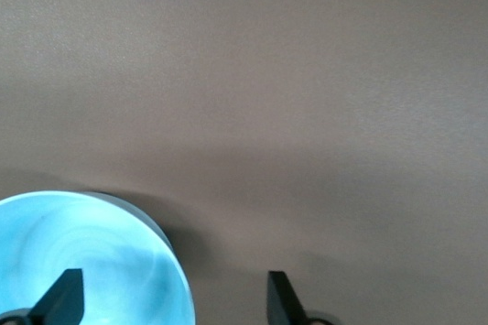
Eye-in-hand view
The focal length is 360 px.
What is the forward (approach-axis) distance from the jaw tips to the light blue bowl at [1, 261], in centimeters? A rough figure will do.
Roughly 2 centimeters.
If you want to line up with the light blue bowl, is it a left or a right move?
Left.
